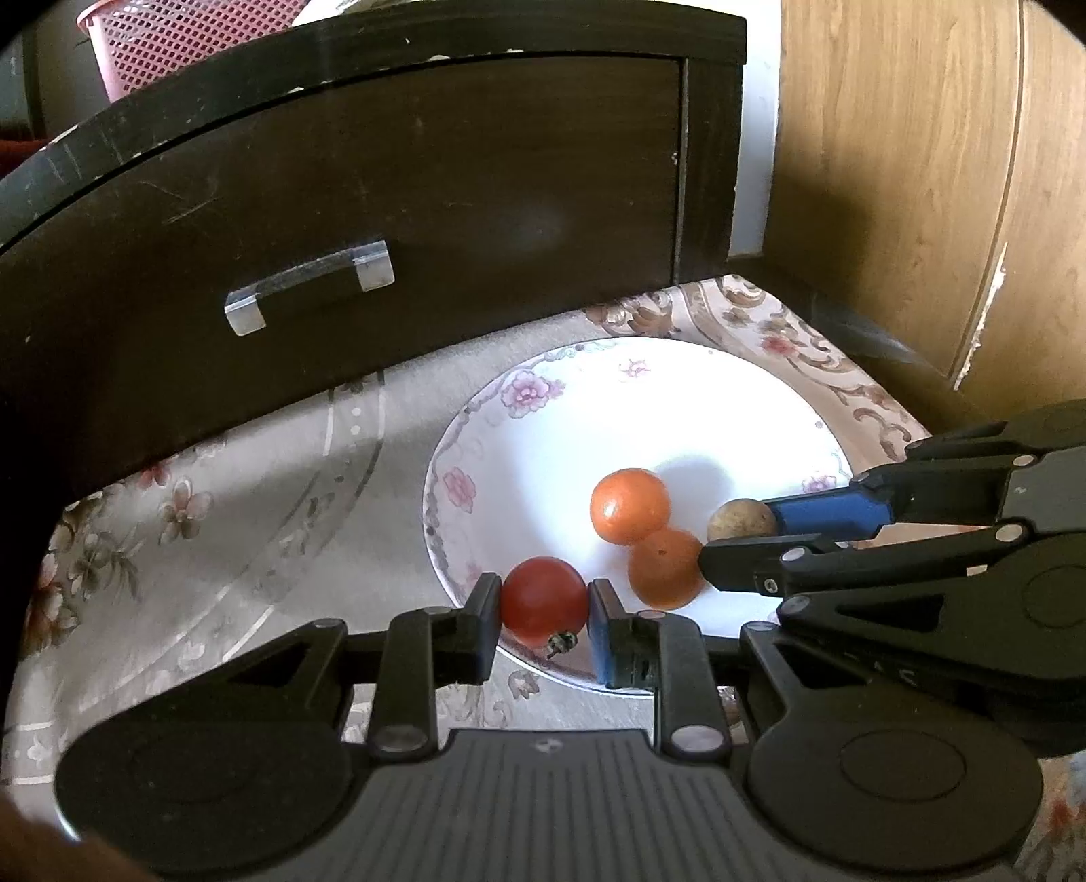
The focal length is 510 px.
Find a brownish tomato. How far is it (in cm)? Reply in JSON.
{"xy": [631, 507], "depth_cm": 19.3}
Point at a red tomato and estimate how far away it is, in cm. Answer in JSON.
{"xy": [544, 595], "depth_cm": 14.4}
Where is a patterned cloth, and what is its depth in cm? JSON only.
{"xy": [284, 522], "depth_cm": 23.7}
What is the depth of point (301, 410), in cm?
27.4
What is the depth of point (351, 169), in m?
0.205
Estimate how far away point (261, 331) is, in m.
0.239
